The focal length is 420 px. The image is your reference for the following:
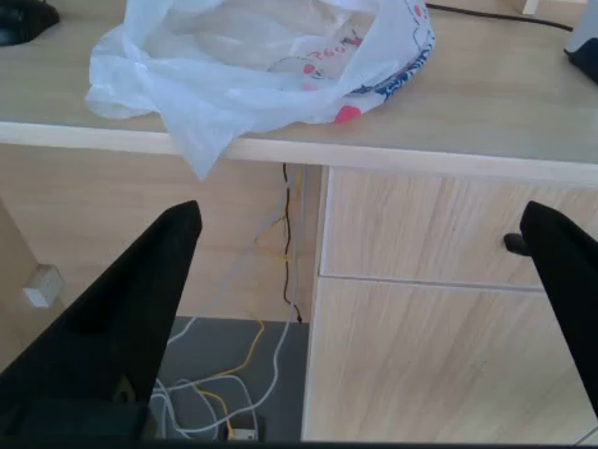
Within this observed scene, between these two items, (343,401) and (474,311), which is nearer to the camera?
(474,311)

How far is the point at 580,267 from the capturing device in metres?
0.10

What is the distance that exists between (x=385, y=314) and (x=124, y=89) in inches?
12.64

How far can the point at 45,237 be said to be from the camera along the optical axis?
3.591 ft

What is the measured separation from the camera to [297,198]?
91.5 centimetres

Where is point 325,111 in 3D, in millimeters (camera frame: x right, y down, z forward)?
(21, -83, 314)

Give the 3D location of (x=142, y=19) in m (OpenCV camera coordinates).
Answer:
(-0.115, -0.151, 0.323)

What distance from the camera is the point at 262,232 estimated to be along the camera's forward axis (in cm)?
100.8

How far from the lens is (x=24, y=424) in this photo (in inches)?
2.53

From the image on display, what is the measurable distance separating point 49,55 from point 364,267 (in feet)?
1.18

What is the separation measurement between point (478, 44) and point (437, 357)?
0.38m

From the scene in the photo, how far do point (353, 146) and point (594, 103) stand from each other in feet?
0.86

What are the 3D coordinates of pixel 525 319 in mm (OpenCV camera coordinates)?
(248, 104, 439)

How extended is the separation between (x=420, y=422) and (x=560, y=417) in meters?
0.21

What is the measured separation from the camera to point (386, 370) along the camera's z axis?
527 millimetres

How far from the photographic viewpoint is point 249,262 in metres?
1.09

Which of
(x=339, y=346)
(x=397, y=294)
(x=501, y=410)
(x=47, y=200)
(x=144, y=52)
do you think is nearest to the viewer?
(x=144, y=52)

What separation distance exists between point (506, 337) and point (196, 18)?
1.531ft

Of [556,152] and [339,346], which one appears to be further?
[339,346]

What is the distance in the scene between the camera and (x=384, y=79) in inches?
13.85

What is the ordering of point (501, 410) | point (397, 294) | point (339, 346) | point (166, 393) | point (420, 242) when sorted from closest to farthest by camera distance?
point (420, 242) → point (397, 294) → point (339, 346) → point (501, 410) → point (166, 393)

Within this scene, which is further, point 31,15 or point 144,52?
point 31,15

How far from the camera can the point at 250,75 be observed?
307 mm
